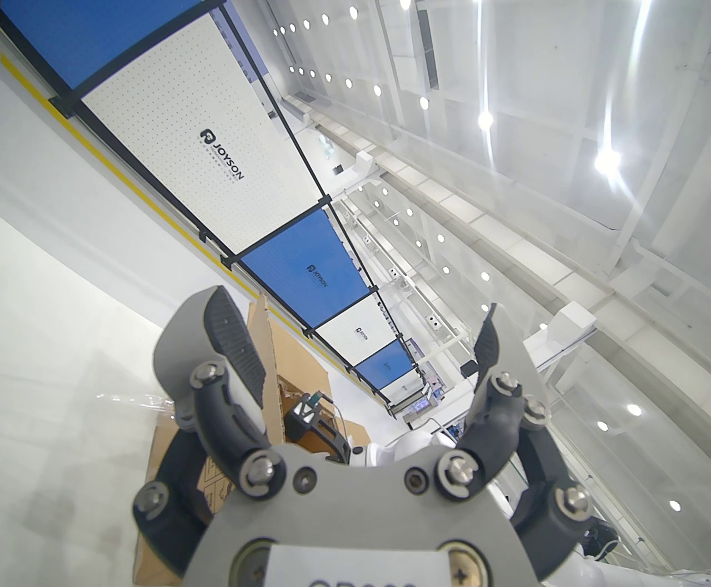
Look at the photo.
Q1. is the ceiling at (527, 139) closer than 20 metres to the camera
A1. yep

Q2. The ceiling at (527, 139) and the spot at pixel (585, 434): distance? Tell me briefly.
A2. They're about 9.45 metres apart.

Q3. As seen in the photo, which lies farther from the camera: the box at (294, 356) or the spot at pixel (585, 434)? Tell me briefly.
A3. My answer is the spot at pixel (585, 434).

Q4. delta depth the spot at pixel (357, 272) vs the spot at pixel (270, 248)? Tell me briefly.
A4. Depth difference is 0.72 metres.

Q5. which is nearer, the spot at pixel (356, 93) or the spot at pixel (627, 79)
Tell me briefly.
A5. It's the spot at pixel (627, 79).

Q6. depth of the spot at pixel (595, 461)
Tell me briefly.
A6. Close to 7.73 metres.

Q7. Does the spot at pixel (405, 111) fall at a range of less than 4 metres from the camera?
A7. nope

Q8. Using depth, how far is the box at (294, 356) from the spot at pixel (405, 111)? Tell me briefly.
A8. Around 12.20 metres.

